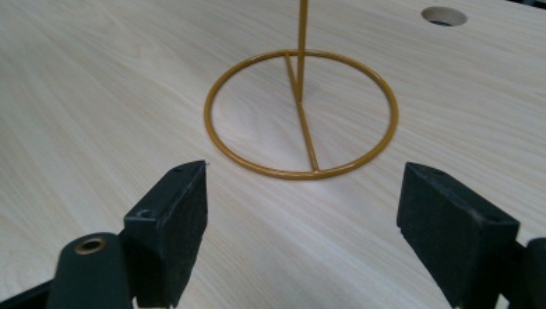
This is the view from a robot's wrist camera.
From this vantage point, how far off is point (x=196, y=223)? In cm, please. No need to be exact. 9 centimeters.
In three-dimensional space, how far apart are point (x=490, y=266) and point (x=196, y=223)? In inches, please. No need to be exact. 3 inches.
